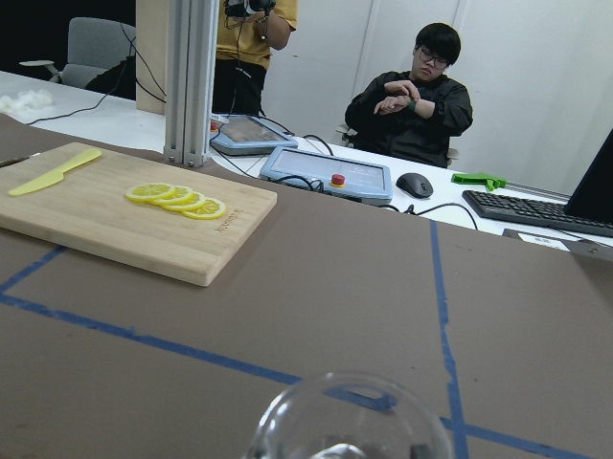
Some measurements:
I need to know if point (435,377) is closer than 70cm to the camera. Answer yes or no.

Yes.

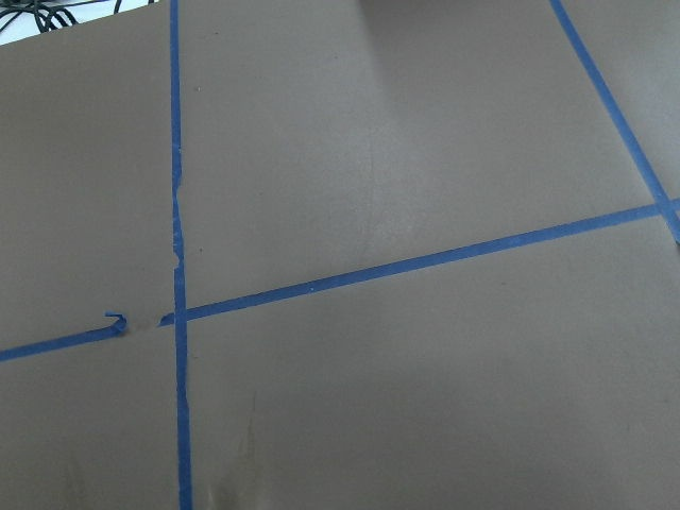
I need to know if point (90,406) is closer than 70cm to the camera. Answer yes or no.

Yes.

